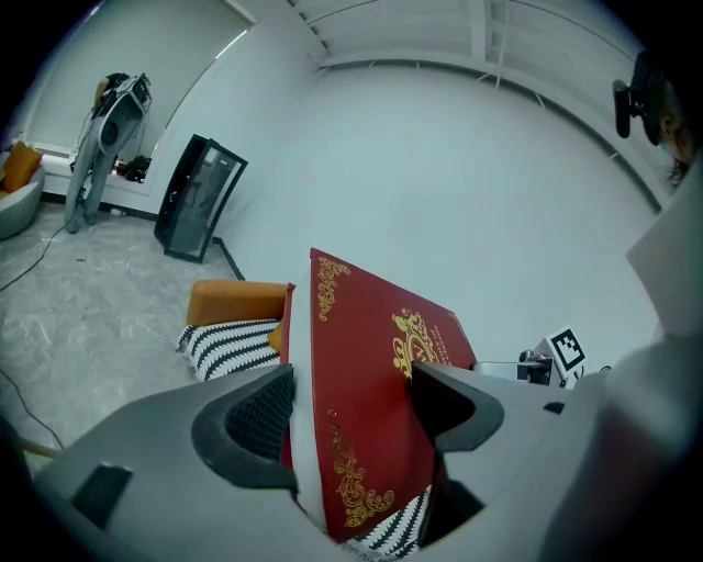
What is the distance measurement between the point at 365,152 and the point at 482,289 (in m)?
1.12

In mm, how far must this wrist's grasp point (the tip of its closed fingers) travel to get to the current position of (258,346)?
684

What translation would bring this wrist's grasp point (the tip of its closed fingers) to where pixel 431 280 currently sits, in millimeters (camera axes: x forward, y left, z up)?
(680, -396, 62)

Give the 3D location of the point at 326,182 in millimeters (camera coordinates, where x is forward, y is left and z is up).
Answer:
(1097, 175, 726)

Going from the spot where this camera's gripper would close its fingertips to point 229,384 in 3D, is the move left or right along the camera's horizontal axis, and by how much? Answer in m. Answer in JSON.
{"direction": "left", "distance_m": 0.053}

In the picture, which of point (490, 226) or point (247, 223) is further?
point (247, 223)

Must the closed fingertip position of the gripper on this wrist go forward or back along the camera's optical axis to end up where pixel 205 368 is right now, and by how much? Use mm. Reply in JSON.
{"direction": "forward", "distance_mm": 329}

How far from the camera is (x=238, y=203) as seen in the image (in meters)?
1.63

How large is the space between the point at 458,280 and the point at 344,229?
713 mm

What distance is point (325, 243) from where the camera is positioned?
3.526ft

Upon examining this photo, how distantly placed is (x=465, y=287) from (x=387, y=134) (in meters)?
1.11

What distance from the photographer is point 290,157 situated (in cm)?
129.8

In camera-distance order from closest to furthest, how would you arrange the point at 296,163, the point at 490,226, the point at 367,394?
1. the point at 367,394
2. the point at 490,226
3. the point at 296,163

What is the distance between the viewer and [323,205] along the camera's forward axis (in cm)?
109.9

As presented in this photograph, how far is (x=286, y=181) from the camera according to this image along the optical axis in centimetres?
129.0

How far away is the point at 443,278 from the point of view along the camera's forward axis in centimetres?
76.5

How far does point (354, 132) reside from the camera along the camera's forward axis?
3.352ft

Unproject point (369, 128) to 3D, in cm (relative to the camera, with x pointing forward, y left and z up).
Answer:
(96.8, -13.9, 113.8)

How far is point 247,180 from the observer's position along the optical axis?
158.6 cm

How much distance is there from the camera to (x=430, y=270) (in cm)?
79.4

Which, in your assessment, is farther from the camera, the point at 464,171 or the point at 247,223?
the point at 247,223

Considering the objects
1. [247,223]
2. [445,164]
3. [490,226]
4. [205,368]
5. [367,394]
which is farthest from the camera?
[247,223]

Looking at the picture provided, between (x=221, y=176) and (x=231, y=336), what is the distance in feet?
4.40

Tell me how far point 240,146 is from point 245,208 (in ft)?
2.64

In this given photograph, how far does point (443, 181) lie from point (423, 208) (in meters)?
0.20

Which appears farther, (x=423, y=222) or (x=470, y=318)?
(x=423, y=222)

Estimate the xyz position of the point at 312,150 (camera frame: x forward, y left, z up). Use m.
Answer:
(1.183, 0.327, 1.124)
